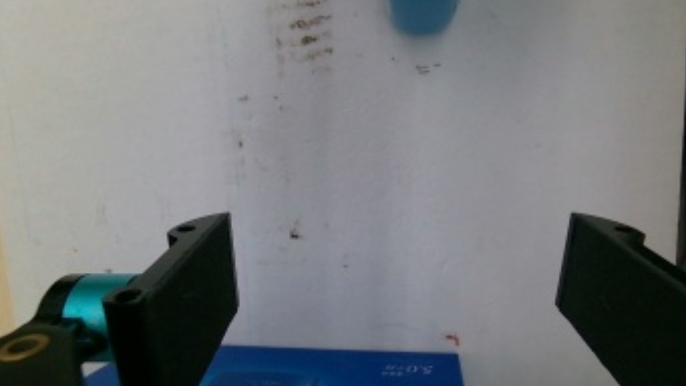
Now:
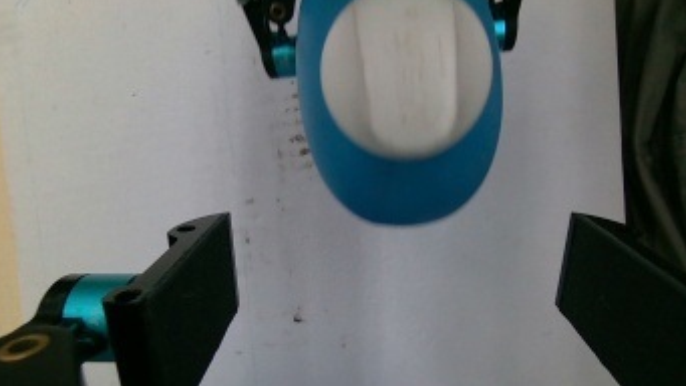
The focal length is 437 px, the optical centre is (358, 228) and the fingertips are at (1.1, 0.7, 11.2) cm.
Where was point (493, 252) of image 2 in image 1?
[523, 164]
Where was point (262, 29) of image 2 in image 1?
out of view
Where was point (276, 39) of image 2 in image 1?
out of view
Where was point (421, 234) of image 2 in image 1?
[438, 141]
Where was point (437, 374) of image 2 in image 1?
[450, 302]
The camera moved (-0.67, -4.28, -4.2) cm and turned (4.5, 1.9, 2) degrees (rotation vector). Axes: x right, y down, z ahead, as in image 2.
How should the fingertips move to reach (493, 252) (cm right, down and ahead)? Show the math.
Same point in image 1: (523, 164)
Lens distortion: small
With the camera's turn undone = (523, 164) rotated by (-4.5, -1.9, -2) degrees = (504, 194)
Disparity in y = 194 - 252 = -58 px
Pixels from centre = 194 - 228 = -34 px
Depth = (focal length * move down - pixels from centre * move ahead) / disparity = (437 * (-4.28) - (-34) * (-4.2)) / (-58) = (-1870.36 - 142.8) / (-58) = -2013.16 / (-58) = 34.7 cm
Right of the camera = (x - centre x) * depth / focal length = (493 - 358) * 34.7 / 437 = 10.7 cm
Down from the camera = (y - centre y) * depth / focal length = (252 - 228) * 34.7 / 437 = 1.9 cm
From the fingertips = (right, down, depth) - fingertips = (10.7, 1.9, 34.7) - (1.1, 0.7, 11.2) = (9.6, 1.2, 23.5) cm
Between the fingers? no
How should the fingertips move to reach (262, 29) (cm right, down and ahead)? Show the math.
Same point in image 1: out of view, so can't triangulate
Estimated depth ~ 15.7 cm
Right of the camera = (x - centre x) * depth / focal length = (262 - 358) * 15.7 / 437 = -3.4 cm
Down from the camera = (y - centre y) * depth / focal length = (29 - 228) * 15.7 / 437 = -7.1 cm
From the fingertips = (right, down, depth) - fingertips = (-3.4, -7.1, 15.7) - (1.1, 0.7, 11.2) = (-4.5, -7.8, 4.5) cm
Between the fingers? no
